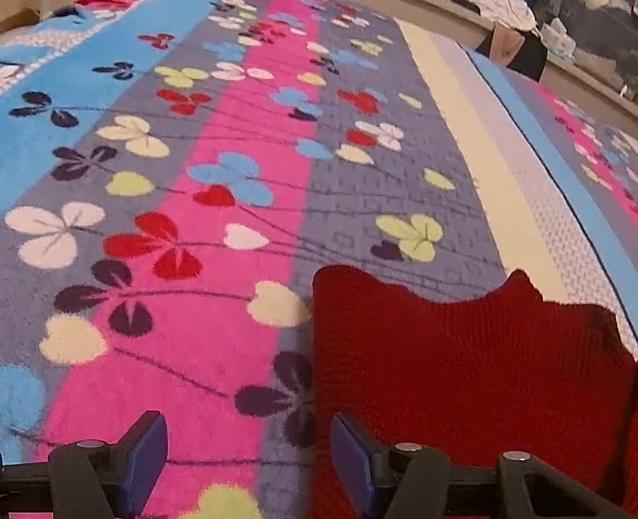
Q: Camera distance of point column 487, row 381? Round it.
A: 12 inches.
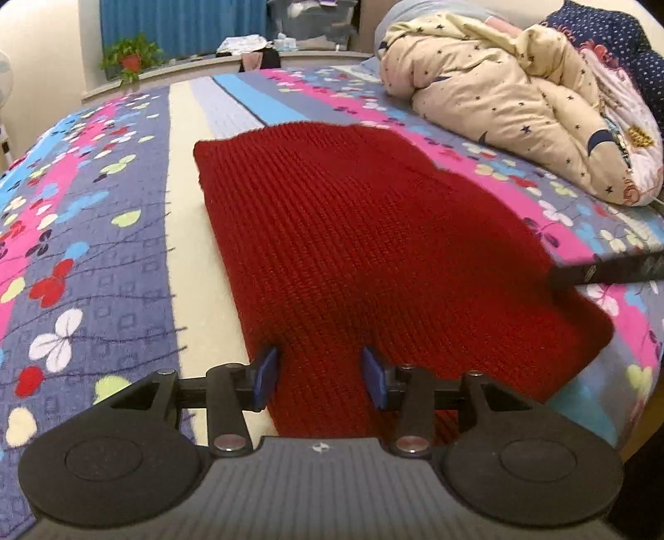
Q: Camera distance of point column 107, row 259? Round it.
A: 11 inches.
